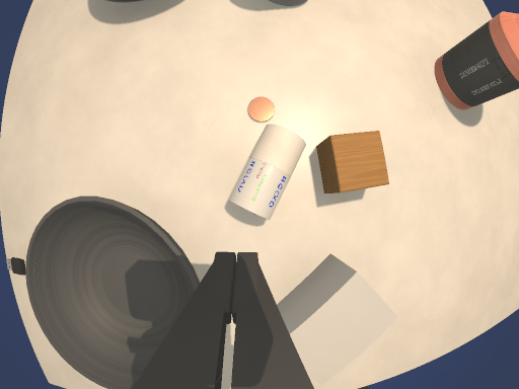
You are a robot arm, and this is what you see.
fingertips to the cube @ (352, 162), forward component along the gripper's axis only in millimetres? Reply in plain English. 63 millimeters along the approach axis.
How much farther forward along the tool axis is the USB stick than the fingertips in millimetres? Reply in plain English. 40 millimeters from the fingertips.
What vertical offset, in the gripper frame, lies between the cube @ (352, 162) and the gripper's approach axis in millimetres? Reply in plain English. Offset is 26 millimeters up.
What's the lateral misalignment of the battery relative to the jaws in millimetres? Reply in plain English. About 17 millimeters right, I think.
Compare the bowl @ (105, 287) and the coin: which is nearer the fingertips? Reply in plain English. That would be the coin.
